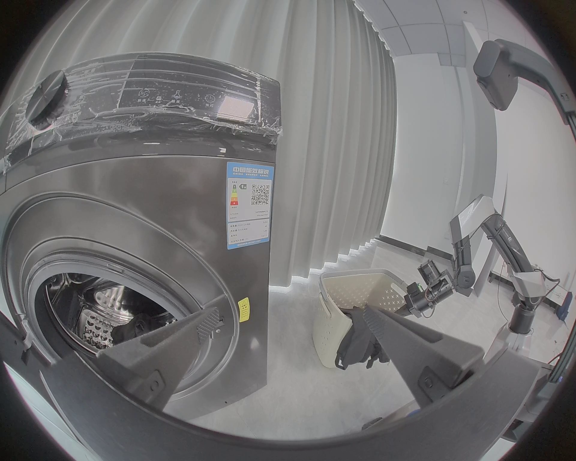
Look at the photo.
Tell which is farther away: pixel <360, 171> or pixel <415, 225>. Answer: Pixel <415, 225>.
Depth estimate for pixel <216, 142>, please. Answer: 0.145 metres.
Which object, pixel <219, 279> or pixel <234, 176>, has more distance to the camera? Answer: Pixel <219, 279>.
